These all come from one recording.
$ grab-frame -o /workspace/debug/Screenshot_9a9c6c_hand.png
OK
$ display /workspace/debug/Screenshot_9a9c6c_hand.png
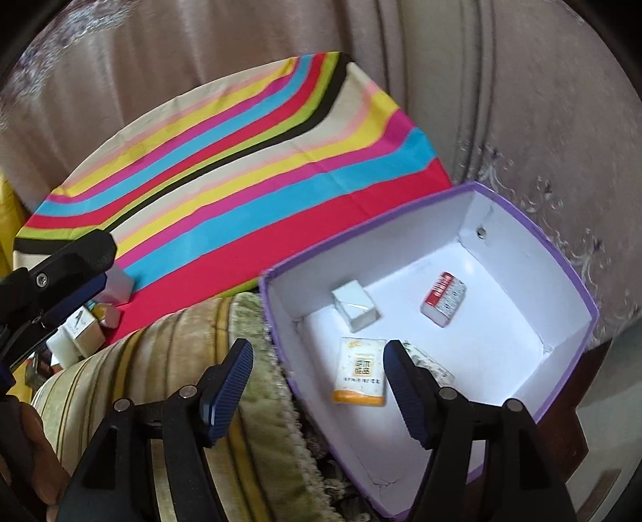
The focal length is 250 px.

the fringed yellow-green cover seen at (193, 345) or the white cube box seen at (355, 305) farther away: the white cube box
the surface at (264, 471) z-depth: 10cm
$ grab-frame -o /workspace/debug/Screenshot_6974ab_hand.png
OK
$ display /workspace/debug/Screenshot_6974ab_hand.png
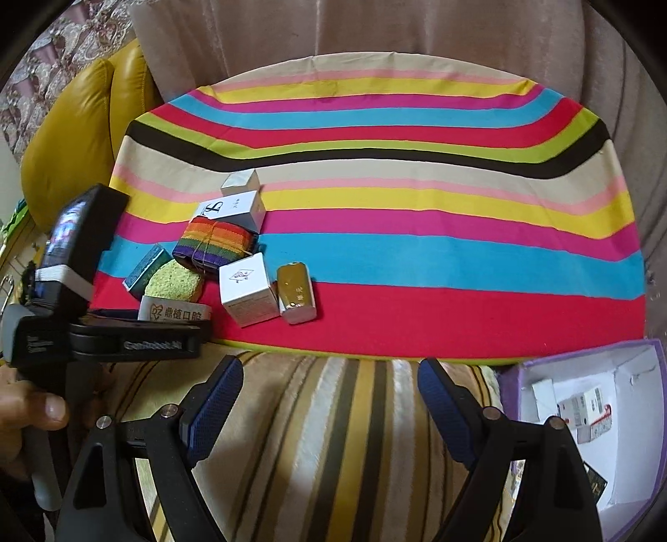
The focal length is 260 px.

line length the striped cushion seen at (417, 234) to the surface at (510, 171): 26cm
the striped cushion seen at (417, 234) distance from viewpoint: 26cm
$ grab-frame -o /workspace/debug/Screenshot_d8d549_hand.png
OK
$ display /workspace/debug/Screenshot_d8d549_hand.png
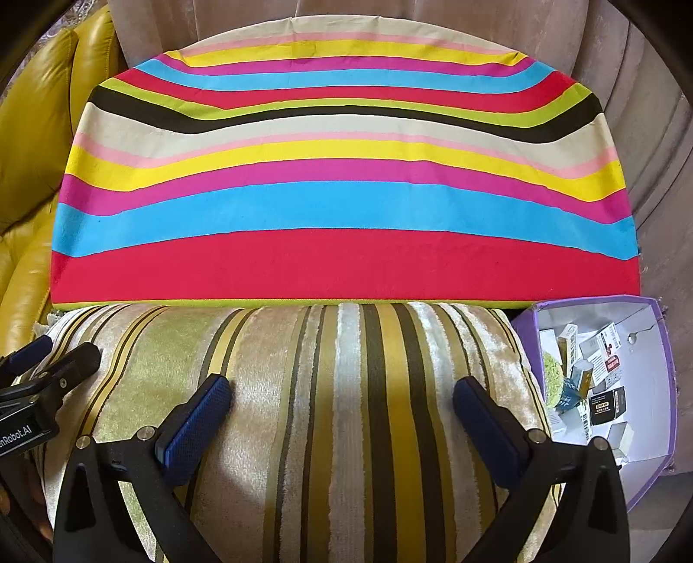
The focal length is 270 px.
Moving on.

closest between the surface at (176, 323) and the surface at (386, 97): the surface at (176, 323)
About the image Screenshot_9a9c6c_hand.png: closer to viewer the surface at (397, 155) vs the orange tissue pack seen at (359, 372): the orange tissue pack seen at (359, 372)
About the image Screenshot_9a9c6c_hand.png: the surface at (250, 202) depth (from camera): 32cm
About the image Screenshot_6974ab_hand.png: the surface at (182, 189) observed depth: 37cm
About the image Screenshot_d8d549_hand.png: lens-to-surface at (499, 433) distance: 7cm
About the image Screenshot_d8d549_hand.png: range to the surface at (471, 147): 29cm
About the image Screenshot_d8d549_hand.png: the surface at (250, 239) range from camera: 21cm
